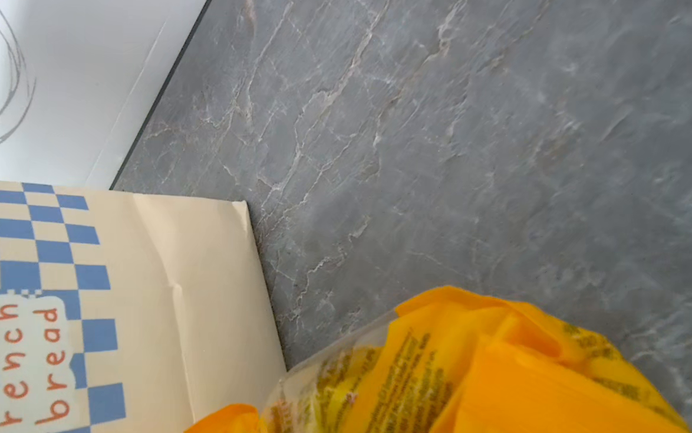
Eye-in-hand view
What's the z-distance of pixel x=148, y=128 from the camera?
Approx. 35.9 cm.
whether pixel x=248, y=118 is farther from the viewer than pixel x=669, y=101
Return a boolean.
True
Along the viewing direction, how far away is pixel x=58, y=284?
Approx. 13.8 cm.
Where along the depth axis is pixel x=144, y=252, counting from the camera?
Approx. 17.3 cm.
